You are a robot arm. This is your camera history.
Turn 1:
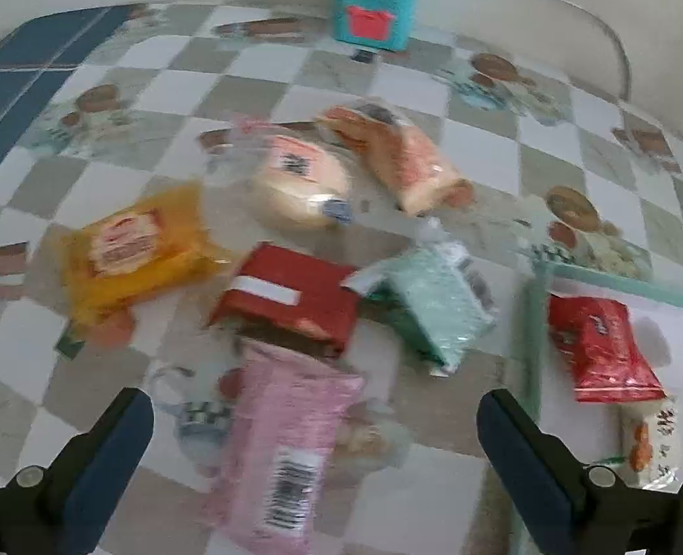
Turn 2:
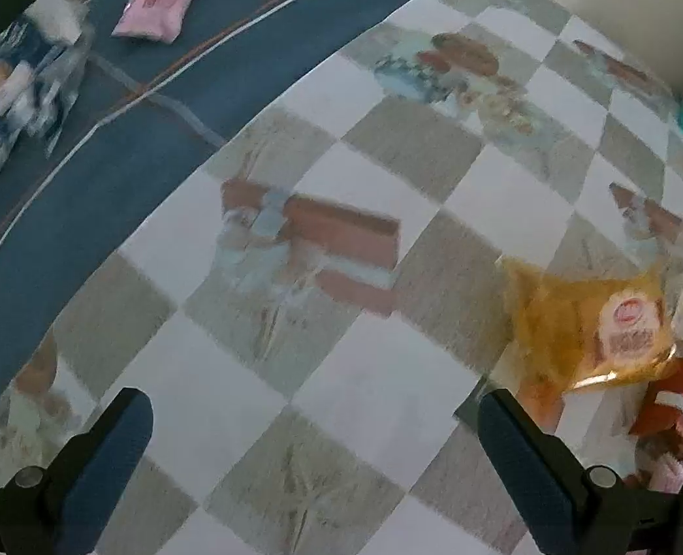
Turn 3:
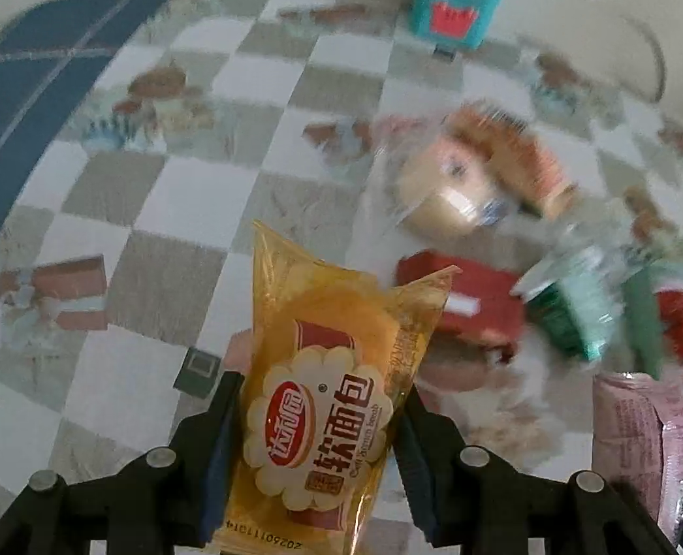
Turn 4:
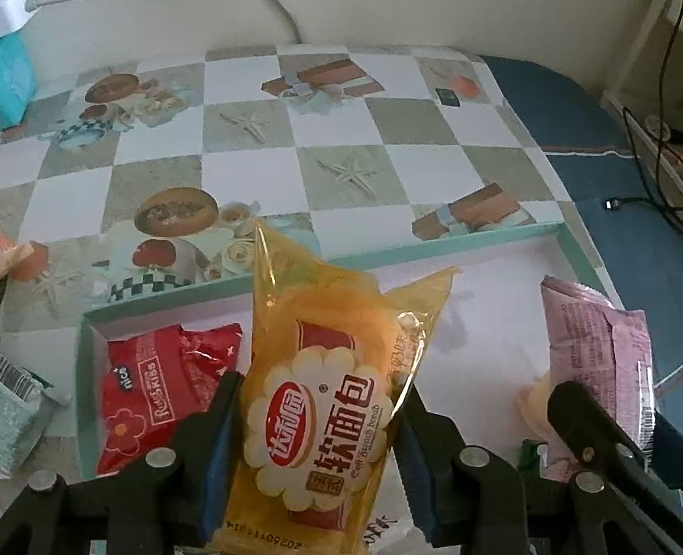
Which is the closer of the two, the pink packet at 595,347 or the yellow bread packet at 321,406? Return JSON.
{"value": "yellow bread packet"}
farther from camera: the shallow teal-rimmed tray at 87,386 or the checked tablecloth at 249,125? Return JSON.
{"value": "checked tablecloth"}
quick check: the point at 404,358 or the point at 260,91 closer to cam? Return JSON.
{"value": "point at 404,358"}
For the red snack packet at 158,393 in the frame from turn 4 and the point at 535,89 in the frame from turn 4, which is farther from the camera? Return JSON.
{"value": "point at 535,89 in the frame from turn 4"}
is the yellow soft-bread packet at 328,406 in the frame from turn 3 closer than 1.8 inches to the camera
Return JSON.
{"value": false}
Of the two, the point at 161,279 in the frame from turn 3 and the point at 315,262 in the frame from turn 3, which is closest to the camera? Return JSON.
{"value": "point at 315,262 in the frame from turn 3"}
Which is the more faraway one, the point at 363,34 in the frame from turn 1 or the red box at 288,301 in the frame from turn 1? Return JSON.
{"value": "point at 363,34 in the frame from turn 1"}
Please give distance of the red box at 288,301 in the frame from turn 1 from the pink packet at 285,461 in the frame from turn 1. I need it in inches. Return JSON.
{"value_in": 3.2}
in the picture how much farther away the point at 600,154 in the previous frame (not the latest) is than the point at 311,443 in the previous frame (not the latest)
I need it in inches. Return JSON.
{"value_in": 8.2}
